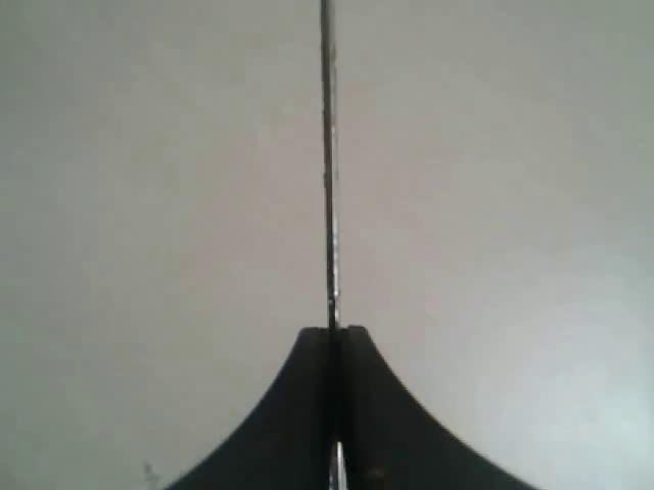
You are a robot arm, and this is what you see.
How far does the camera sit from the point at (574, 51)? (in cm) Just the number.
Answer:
25.5
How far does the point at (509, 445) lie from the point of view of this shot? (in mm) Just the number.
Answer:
288
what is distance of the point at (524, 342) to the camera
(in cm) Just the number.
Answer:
27.8
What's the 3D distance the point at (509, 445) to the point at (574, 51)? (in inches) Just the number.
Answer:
8.5
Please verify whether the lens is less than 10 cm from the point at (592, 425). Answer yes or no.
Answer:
no
